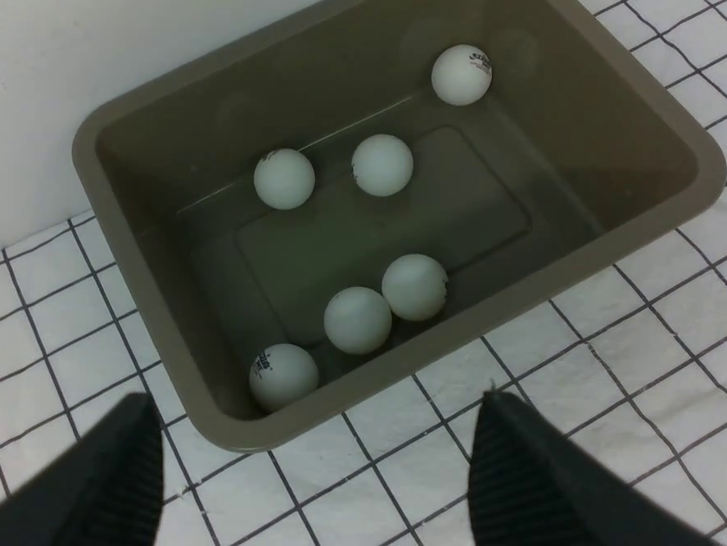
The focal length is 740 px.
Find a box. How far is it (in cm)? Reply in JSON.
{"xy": [566, 167], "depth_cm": 47.5}
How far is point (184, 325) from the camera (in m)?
0.389
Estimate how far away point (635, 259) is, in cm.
47.4
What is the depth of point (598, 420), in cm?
42.4
